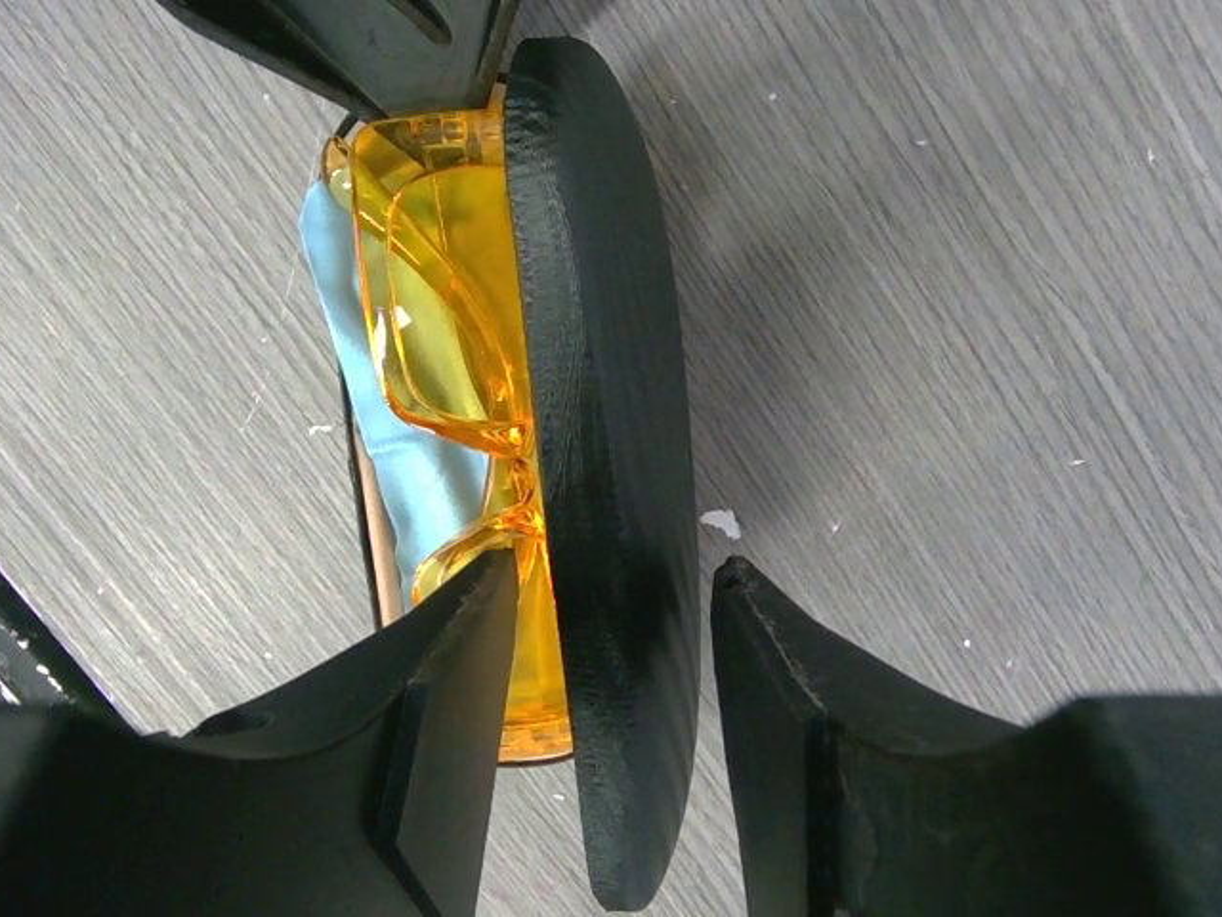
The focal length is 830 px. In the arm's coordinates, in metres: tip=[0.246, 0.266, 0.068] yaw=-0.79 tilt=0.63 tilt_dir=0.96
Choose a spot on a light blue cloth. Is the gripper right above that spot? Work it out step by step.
Light blue cloth: at (428, 469)
Spot straight below the gripper: (607, 568)
Gap right in the picture ≈ -0.038 m
Gap up in the picture ≈ 0.013 m
Picture right, in the arm's axes = (cos(yaw), sin(yaw)) = (cos(-0.79), sin(-0.79)) = (0.704, -0.710)
Picture up, in the arm's axes = (-sin(yaw), cos(yaw)) = (0.710, 0.704)
Move = gap right × picture right + gap up × picture up = -0.038 × (0.704, -0.710) + 0.013 × (0.710, 0.704) = (-0.018, 0.036) m
Goal = tip + move = (0.246, 0.266) + (-0.018, 0.036) = (0.228, 0.302) m
Length of the move = √((-0.018)² + 0.036²) = 0.040 m
Lined up (within 0.02 m)? 0.040 ≥ 0.02, so no
